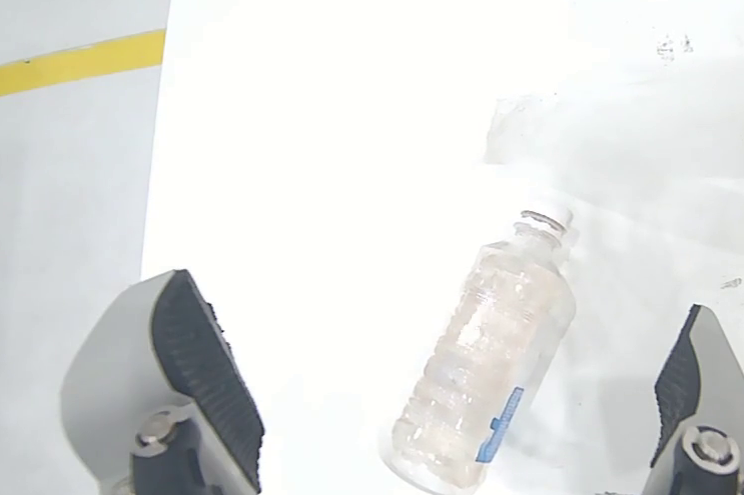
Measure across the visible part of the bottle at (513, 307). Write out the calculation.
Physical span ≈ 18.4 cm
Edges: (424, 489), (565, 205)
Span in pixels = √((565 − 424)² + (489 − 205)²) = 317 px
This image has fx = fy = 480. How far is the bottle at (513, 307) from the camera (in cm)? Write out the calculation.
Depth = focal length × physical span ÷ span in pixels = 480 × 18.4 ÷ 317 = 27.9 cm
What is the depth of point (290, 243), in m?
0.358
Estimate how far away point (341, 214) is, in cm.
35.4
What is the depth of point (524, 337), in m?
0.264
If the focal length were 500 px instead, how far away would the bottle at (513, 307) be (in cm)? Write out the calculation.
Depth = focal length × physical span ÷ span in pixels = 500 × 18.4 ÷ 317 = 29.0 cm
